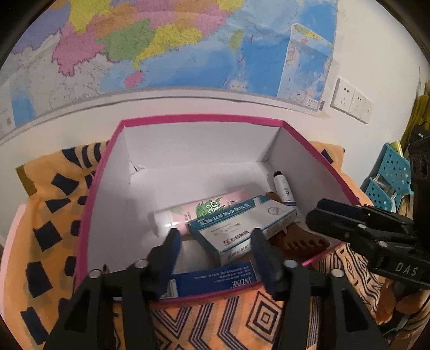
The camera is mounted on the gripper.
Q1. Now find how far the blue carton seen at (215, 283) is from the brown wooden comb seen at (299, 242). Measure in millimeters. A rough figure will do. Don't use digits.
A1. one hundred six millimetres

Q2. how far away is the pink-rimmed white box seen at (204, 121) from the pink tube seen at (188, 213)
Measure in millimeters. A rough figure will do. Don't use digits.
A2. one hundred forty-nine millimetres

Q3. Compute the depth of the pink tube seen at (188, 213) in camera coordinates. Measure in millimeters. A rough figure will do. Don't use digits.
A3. two hundred one millimetres

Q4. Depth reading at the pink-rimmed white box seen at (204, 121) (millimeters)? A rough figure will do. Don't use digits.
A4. two hundred fifty-two millimetres

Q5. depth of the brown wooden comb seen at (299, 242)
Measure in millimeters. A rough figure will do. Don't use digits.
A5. one hundred sixty-five millimetres

